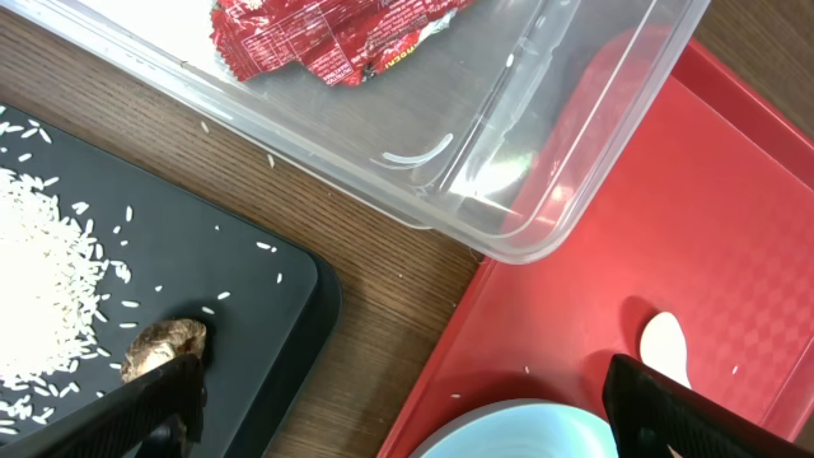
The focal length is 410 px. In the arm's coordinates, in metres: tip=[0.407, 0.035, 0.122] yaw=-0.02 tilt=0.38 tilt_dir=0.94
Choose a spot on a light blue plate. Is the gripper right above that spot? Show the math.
Light blue plate: at (524, 428)
Spot straight below the gripper: (350, 258)
Gap right in the picture ≈ 0.109 m
Gap up in the picture ≈ -0.113 m
Picture right, in the arm's axes = (cos(yaw), sin(yaw)) = (cos(-0.02), sin(-0.02)) = (1.000, -0.020)
Picture up, in the arm's axes = (-sin(yaw), cos(yaw)) = (0.020, 1.000)
Move = gap right × picture right + gap up × picture up = 0.109 × (1.000, -0.020) + (-0.113) × (0.020, 1.000) = (0.107, -0.115) m
Goal = tip + move = (0.407, 0.035) + (0.107, -0.115) = (0.514, -0.080) m
Length of the move = √(0.107² + (-0.115)²) = 0.157 m
Lined up (within 0.02 m)? 0.157 ≥ 0.02, so no
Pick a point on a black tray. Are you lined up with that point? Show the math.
Black tray: at (272, 323)
Spot straight below the gripper: (350, 258)
Gap right in the picture ≈ -0.040 m
Gap up in the picture ≈ -0.034 m
Picture right, in the arm's axes = (cos(yaw), sin(yaw)) = (cos(-0.02), sin(-0.02)) = (1.000, -0.020)
Picture up, in the arm's axes = (-sin(yaw), cos(yaw)) = (0.020, 1.000)
Move = gap right × picture right + gap up × picture up = -0.040 × (1.000, -0.020) + (-0.034) × (0.020, 1.000) = (-0.041, -0.033) m
Goal = tip + move = (0.407, 0.035) + (-0.041, -0.033) = (0.366, 0.002) m
Length of the move = √((-0.041)² + (-0.033)²) = 0.053 m
Lined up (within 0.02 m)? 0.053 ≥ 0.02, so no
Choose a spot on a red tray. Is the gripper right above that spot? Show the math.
Red tray: at (688, 243)
Spot straight below the gripper: (350, 258)
Gap right in the picture ≈ 0.223 m
Gap up in the picture ≈ 0.002 m
Picture right, in the arm's axes = (cos(yaw), sin(yaw)) = (cos(-0.02), sin(-0.02)) = (1.000, -0.020)
Picture up, in the arm's axes = (-sin(yaw), cos(yaw)) = (0.020, 1.000)
Move = gap right × picture right + gap up × picture up = 0.223 × (1.000, -0.020) + 0.002 × (0.020, 1.000) = (0.223, -0.002) m
Goal = tip + move = (0.407, 0.035) + (0.223, -0.002) = (0.630, 0.033) m
Length of the move = √(0.223² + (-0.002)²) = 0.223 m
Lined up (within 0.02 m)? 0.223 ≥ 0.02, so no
